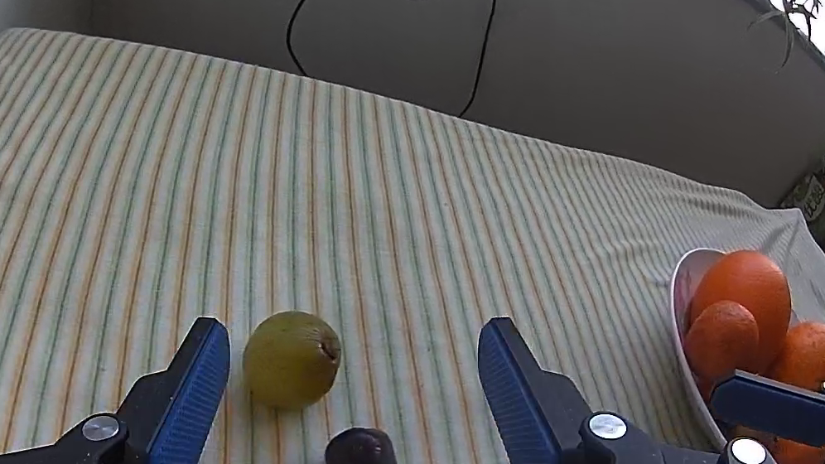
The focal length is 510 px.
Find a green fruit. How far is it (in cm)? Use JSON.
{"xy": [292, 354], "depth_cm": 15.7}
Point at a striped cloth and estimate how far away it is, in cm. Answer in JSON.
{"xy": [85, 196], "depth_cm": 20.0}
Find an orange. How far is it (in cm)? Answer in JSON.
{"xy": [748, 279], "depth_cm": 21.0}
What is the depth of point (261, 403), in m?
0.165
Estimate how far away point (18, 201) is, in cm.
18.5
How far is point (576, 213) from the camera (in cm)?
30.2
